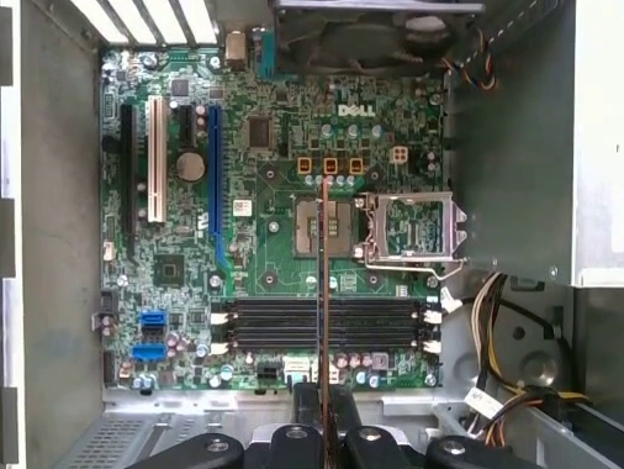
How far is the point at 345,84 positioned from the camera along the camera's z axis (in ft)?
1.165

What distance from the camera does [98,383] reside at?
0.335m

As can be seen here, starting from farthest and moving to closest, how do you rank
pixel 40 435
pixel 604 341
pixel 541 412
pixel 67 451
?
pixel 604 341
pixel 541 412
pixel 67 451
pixel 40 435

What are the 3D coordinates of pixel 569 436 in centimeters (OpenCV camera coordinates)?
(14.8, 11.6, 28.3)

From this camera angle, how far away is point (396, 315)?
0.352m

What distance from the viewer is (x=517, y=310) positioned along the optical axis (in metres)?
0.370

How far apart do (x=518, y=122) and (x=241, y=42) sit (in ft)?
0.588

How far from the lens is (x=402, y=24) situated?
23.2cm

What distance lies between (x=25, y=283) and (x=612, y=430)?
33.9 centimetres

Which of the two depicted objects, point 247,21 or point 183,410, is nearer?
point 247,21

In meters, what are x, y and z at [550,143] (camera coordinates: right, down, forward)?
(0.113, -0.043, 0.237)

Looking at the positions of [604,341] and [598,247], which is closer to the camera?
[598,247]

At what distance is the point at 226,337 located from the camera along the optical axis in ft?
1.098

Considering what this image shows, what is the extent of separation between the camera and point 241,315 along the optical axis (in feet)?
1.126

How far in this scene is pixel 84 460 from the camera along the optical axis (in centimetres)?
27.6

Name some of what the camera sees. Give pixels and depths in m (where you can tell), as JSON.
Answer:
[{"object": "ram", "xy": [323, 305]}, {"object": "motherboard", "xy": [263, 219], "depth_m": 0.349}]

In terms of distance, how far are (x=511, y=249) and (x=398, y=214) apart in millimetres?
97

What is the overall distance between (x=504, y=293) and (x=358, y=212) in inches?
5.09
